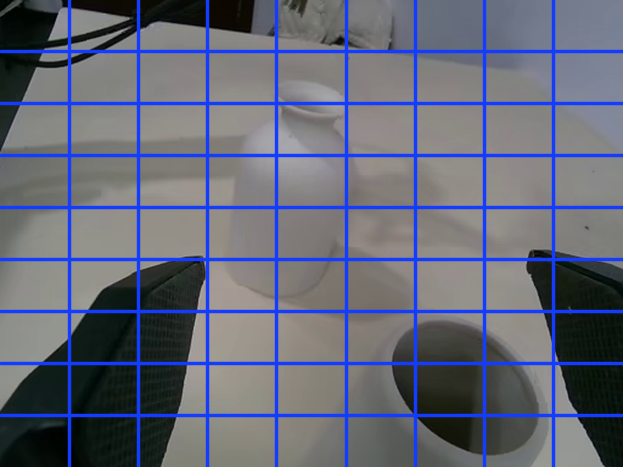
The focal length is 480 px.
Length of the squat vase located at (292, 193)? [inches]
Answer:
About 5.7 inches.
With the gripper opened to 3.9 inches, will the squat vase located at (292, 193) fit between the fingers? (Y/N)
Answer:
Y.
